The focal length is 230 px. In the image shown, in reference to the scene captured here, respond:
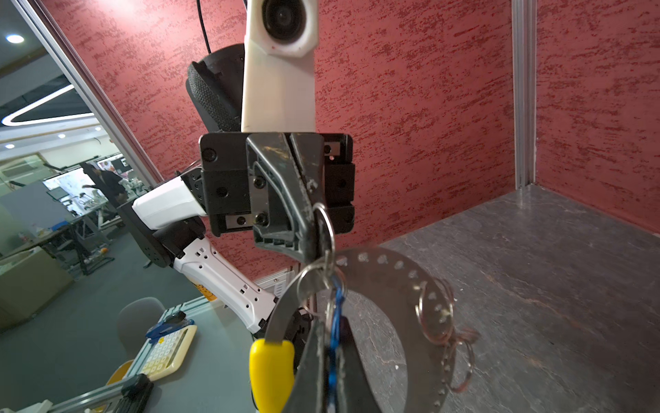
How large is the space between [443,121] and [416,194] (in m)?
0.212

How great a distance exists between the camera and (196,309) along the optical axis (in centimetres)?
79.2

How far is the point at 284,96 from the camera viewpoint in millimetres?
142

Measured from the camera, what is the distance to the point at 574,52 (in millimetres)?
496

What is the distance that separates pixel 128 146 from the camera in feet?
1.963

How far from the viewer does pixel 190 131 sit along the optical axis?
0.612 metres

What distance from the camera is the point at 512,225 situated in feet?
1.955

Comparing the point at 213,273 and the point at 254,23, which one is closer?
the point at 254,23

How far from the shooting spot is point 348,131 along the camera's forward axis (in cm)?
64.1

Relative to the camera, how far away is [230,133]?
132mm

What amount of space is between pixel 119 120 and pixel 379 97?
2.188ft

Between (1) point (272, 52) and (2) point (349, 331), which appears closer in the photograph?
(2) point (349, 331)

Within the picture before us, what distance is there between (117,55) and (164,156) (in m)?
0.227

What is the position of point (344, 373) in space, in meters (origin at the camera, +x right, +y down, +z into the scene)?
(0.005, 0.045, 0.065)

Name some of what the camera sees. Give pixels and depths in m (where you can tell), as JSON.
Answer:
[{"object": "calculator", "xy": [167, 350], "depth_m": 0.649}, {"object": "blue-headed key", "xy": [335, 322], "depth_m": 0.084}, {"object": "perforated metal band", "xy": [393, 267]}, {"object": "yellow sleeve", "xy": [272, 372], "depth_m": 0.089}]

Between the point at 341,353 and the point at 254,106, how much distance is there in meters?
0.130

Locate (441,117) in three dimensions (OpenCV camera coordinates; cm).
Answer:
(32.3, -21.7, 65.0)

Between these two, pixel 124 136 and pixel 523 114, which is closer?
pixel 124 136
